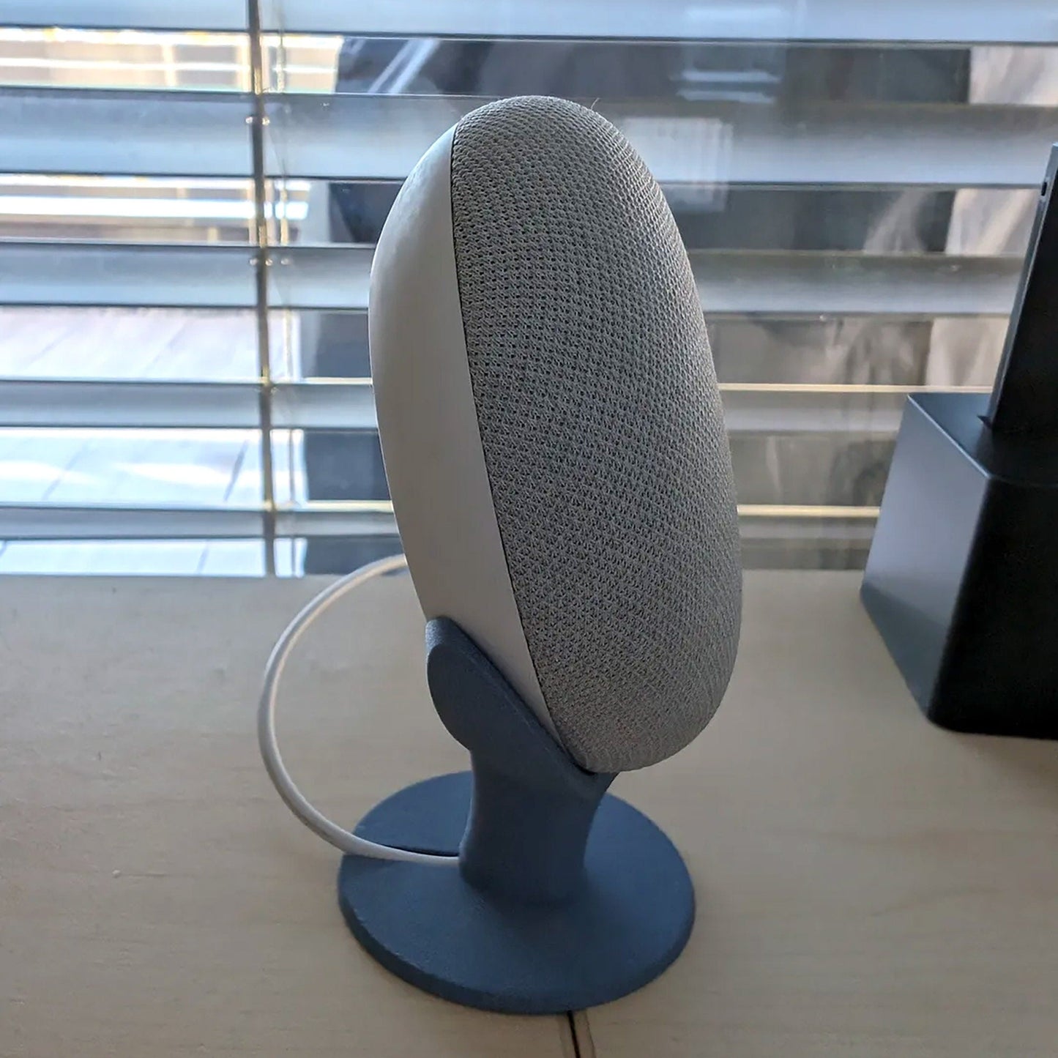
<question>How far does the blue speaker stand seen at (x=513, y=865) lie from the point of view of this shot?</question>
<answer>0.25 m.</answer>
